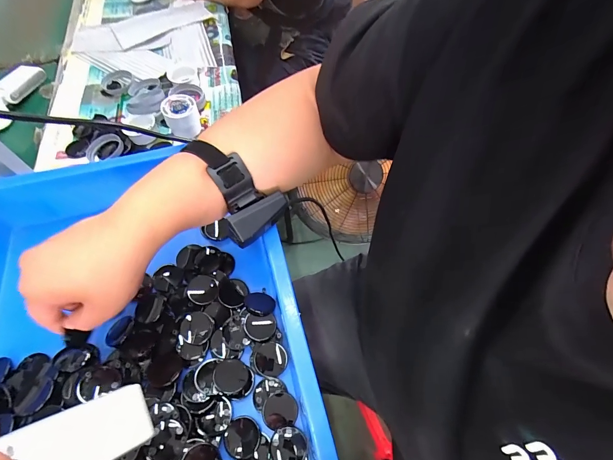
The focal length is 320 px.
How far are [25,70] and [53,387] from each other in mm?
655

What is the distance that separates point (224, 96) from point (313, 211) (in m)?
0.51

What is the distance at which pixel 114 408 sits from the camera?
8.19 inches

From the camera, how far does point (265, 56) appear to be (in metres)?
0.94

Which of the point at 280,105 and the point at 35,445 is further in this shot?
the point at 280,105

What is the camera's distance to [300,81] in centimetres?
38.8

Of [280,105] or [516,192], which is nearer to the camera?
[516,192]

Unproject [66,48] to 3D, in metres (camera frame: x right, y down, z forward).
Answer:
(-0.521, -0.392, 0.705)

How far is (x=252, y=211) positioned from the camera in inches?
13.12

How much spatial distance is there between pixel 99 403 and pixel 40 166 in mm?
500

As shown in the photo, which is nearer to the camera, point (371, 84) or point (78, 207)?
point (371, 84)

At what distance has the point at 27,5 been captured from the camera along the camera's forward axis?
1150 mm

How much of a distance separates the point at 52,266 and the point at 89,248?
3.0cm

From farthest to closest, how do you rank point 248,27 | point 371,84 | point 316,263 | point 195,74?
point 316,263
point 248,27
point 195,74
point 371,84

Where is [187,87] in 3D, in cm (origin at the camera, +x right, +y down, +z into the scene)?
(-22.0, -26.1, 59.7)

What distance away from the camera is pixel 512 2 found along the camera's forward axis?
7.70 inches

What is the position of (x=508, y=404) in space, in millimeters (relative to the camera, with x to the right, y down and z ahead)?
(148, 129, 228)

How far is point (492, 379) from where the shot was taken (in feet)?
0.79

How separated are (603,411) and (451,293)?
128mm

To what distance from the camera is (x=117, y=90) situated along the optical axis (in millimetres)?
619

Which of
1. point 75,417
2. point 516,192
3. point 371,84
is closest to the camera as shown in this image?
point 75,417

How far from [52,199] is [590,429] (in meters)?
0.59

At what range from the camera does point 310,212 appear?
1049 mm
